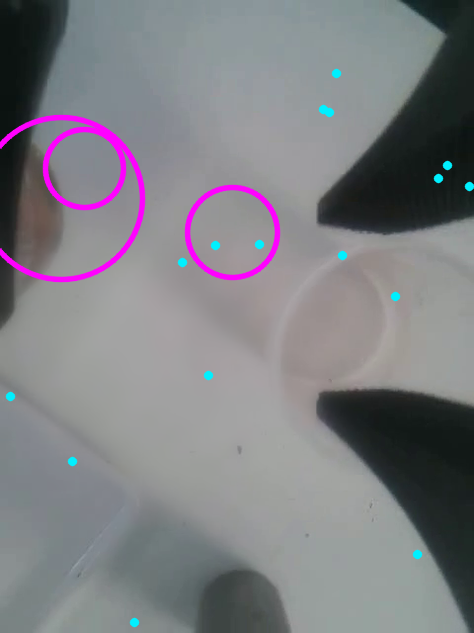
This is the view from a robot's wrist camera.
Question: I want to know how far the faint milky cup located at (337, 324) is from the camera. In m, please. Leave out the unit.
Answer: 0.331

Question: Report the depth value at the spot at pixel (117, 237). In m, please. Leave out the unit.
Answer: 0.327

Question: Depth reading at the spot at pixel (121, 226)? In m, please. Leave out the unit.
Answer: 0.326

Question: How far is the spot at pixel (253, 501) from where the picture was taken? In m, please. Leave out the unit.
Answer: 0.350

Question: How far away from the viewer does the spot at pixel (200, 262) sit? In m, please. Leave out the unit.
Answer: 0.328

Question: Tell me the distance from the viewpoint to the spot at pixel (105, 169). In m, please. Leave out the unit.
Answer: 0.322

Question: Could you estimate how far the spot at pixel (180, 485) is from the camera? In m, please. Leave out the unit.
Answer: 0.350

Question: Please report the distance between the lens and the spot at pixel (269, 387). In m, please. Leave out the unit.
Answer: 0.338

